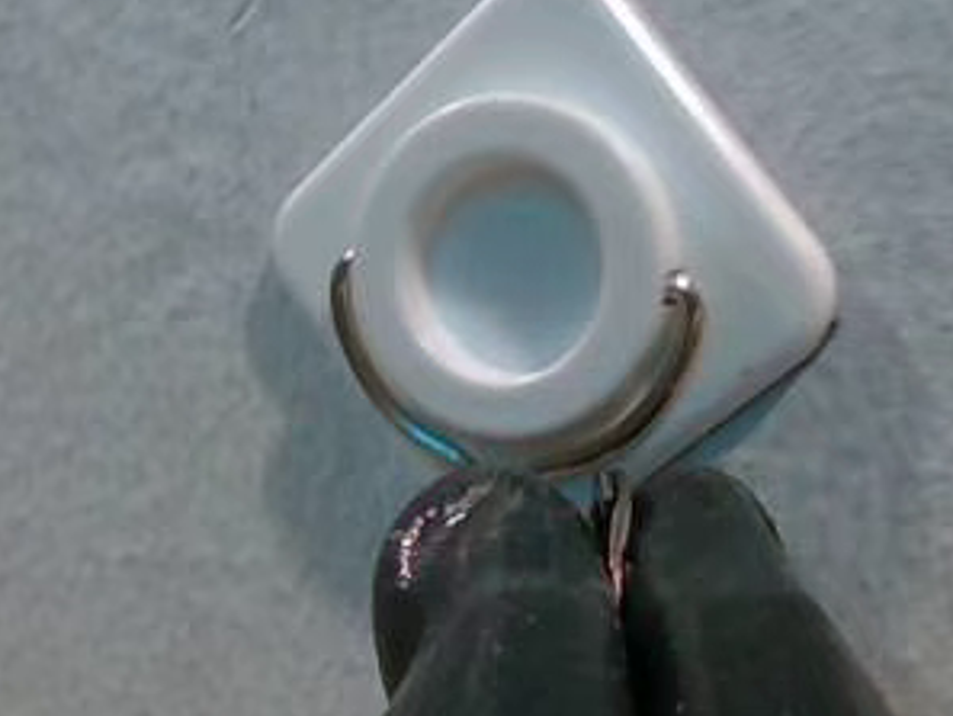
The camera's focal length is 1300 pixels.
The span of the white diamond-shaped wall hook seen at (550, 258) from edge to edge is 40 mm.
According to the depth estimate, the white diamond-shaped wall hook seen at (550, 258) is 117 mm from the camera.
